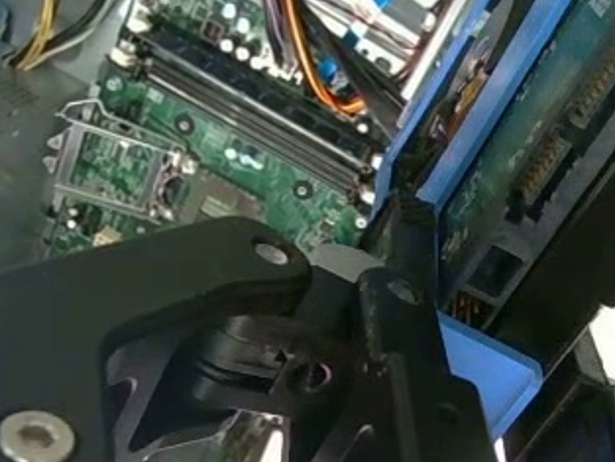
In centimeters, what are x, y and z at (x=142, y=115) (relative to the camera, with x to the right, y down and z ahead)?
(-9.1, -6.4, 47.0)

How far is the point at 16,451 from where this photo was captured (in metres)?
0.07

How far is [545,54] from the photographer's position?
0.14m

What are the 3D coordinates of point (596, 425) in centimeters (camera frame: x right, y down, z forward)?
(4.8, 3.2, 12.2)

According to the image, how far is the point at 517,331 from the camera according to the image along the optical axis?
12.9cm

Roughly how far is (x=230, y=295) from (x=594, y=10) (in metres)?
0.07

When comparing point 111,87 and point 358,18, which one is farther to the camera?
point 111,87

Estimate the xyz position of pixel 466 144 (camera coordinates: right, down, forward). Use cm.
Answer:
(3.1, -1.7, 15.3)

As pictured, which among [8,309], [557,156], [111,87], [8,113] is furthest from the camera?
[111,87]

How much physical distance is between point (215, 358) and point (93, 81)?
0.40 m

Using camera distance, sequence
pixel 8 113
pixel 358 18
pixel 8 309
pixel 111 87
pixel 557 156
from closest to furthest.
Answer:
pixel 8 309
pixel 557 156
pixel 358 18
pixel 8 113
pixel 111 87

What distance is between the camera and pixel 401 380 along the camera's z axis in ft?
0.30

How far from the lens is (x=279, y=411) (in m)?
0.12

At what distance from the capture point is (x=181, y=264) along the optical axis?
0.341 ft

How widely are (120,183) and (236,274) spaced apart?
0.40 metres

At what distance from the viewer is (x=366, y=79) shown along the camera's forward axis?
0.37m

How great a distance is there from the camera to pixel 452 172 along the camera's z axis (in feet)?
0.51

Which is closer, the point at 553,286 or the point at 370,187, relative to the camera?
the point at 553,286

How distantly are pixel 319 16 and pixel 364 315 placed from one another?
0.29 metres

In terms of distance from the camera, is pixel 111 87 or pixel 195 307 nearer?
pixel 195 307

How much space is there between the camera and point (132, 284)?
9.6 centimetres

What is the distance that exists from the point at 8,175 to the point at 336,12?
0.19 metres
